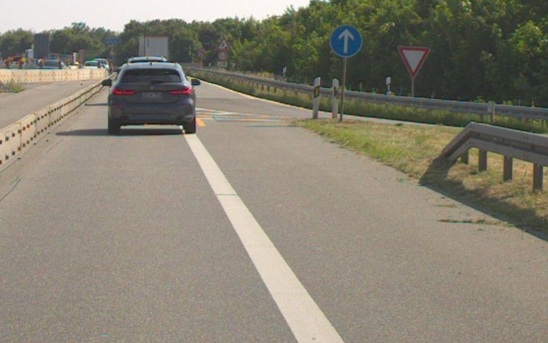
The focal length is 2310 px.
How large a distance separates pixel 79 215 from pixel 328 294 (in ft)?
24.1

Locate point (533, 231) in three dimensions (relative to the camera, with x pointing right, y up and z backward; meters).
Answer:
(2.29, -0.52, -20.57)

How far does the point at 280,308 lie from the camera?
1413 cm

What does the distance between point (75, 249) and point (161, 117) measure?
2700cm

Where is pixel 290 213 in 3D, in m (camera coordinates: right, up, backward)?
(0.16, -0.40, -22.71)

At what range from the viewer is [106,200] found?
79.8ft

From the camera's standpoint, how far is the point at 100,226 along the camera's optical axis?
2063cm

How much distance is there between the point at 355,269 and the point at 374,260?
2.79 ft

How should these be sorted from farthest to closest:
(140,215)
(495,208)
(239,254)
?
(495,208)
(140,215)
(239,254)

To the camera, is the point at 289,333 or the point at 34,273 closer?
the point at 289,333

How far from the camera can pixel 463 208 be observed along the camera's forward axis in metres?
23.6

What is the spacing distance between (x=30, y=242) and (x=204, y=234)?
1742 millimetres

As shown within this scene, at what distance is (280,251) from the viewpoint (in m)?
18.3

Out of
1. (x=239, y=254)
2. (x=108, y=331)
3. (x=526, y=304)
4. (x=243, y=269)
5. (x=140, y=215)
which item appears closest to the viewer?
(x=108, y=331)

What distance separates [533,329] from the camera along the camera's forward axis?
13.2 metres

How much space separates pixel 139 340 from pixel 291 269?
14.2 ft

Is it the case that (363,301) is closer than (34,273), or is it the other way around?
(363,301)

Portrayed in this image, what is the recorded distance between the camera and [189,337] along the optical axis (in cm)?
1265

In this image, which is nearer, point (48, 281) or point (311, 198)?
point (48, 281)

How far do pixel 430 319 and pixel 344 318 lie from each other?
1.65ft

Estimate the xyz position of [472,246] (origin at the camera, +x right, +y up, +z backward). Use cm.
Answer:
(161, -61, -1898)

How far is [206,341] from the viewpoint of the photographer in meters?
12.6

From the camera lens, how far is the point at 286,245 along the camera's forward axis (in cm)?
1872
